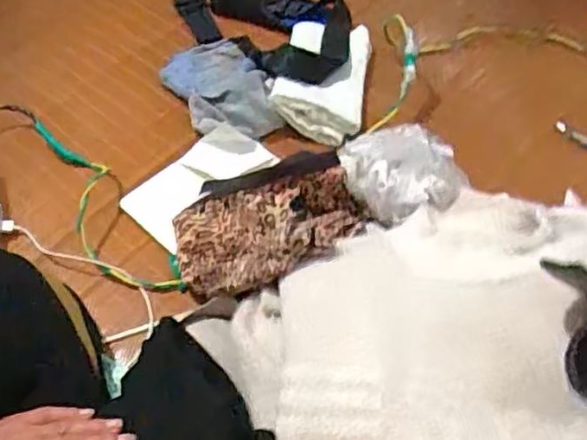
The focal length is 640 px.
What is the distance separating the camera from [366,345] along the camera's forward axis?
0.487 meters

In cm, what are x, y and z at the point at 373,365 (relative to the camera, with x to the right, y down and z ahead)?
(5.6, 10.5, 47.0)

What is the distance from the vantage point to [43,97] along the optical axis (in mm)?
936

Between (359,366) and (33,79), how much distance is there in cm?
72.9

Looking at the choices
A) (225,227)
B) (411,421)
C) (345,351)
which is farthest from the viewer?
(225,227)

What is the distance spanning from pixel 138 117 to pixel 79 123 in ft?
0.289

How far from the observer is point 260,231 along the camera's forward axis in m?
0.694

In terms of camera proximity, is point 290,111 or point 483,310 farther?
point 290,111

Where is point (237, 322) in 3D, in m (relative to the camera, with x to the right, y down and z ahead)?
(-0.054, 0.096, 0.597)

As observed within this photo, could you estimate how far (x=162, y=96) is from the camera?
2.929 ft

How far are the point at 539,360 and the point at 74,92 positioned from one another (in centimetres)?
71.8

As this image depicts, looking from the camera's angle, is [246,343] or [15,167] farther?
[15,167]

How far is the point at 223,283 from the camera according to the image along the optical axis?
61.7cm

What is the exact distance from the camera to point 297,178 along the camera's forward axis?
0.682 meters

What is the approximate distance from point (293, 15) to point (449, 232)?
0.511m

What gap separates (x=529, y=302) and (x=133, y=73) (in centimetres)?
65.1

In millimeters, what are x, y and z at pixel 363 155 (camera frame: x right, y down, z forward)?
(76, -72, 738)

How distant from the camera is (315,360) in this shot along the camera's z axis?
19.04 inches

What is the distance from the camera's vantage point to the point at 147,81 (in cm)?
91.0

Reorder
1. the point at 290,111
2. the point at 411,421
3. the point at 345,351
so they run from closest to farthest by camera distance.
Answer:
the point at 411,421 < the point at 345,351 < the point at 290,111

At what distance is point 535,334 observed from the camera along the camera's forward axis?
491 millimetres

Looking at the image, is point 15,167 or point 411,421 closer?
point 411,421

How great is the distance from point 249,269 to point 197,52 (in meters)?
0.409
